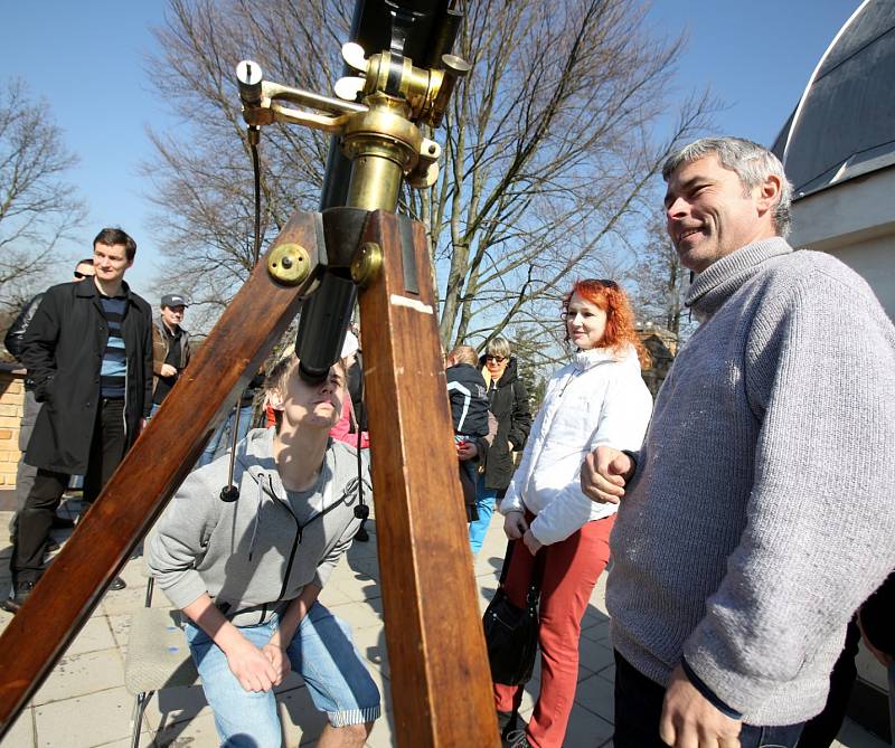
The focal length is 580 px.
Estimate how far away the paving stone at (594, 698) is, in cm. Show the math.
Endpoints: (610, 671), (610, 725)
Actual span ≈ 28.0 cm
Span in the image = 725 - 671 = 54 px
Depth = focal length × actual span / span in the image = 580 × 28.0 / 54 = 300.7 cm
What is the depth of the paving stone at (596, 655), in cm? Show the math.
Endpoints: (579, 657), (613, 657)
Actual span ≈ 20.1 cm
Span in the image = 613 - 579 = 34 px
Depth = focal length × actual span / span in the image = 580 × 20.1 / 34 = 342.9 cm
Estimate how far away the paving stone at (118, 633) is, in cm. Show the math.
Endpoints: (117, 614), (123, 655)
Actual span ≈ 23.1 cm
Span in the image = √((123 - 117)² + (655 - 614)²) = 41 px
Depth = focal length × actual span / span in the image = 580 × 23.1 / 41 = 326.8 cm
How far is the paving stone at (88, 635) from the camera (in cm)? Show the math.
Endpoints: (70, 647), (113, 646)
Actual span ≈ 22.9 cm
Span in the image = √((113 - 70)² + (647 - 646)²) = 43 px
Depth = focal length × actual span / span in the image = 580 × 22.9 / 43 = 308.9 cm
